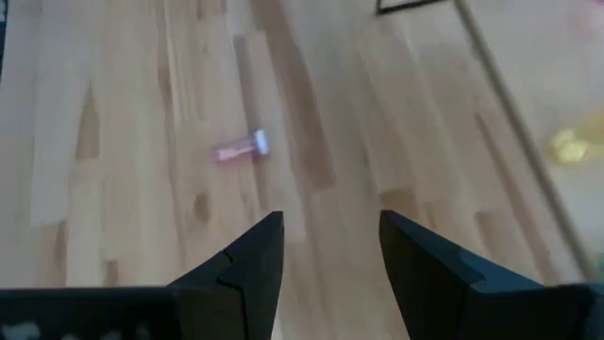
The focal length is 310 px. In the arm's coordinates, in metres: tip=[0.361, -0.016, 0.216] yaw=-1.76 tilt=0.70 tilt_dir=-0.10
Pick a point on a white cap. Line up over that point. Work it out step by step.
White cap: at (260, 138)
Spot straight below the gripper: (332, 259)
Gap right in the picture ≈ -0.077 m
Gap up in the picture ≈ 0.128 m
Picture right, in the arm's axes = (cos(yaw), sin(yaw)) = (cos(-1.76), sin(-1.76)) = (-0.188, -0.982)
Picture up, in the arm's axes = (-sin(yaw), cos(yaw)) = (0.982, -0.188)
Move = gap right × picture right + gap up × picture up = -0.077 × (-0.188, -0.982) + 0.128 × (0.982, -0.188) = (0.140, 0.052) m
Target = tip + move = (0.361, -0.016) + (0.140, 0.052) = (0.501, 0.036) m
Distance to move = √(0.140² + 0.052²) = 0.149 m
Lined up before moving (within 0.02 m)? 0.149 ≥ 0.02, so no
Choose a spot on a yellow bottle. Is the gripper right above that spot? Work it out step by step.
Yellow bottle: at (578, 143)
Spot straight below the gripper: (332, 259)
Gap right in the picture ≈ 0.282 m
Gap up in the picture ≈ 0.127 m
Picture right, in the arm's axes = (cos(yaw), sin(yaw)) = (cos(-1.76), sin(-1.76)) = (-0.188, -0.982)
Picture up, in the arm's axes = (-sin(yaw), cos(yaw)) = (0.982, -0.188)
Move = gap right × picture right + gap up × picture up = 0.282 × (-0.188, -0.982) + 0.127 × (0.982, -0.188) = (0.072, -0.301) m
Target = tip + move = (0.361, -0.016) + (0.072, -0.301) = (0.433, -0.317) m
Distance to move = √(0.072² + (-0.301)²) = 0.309 m
Lined up (within 0.02 m)? 0.309 ≥ 0.02, so no
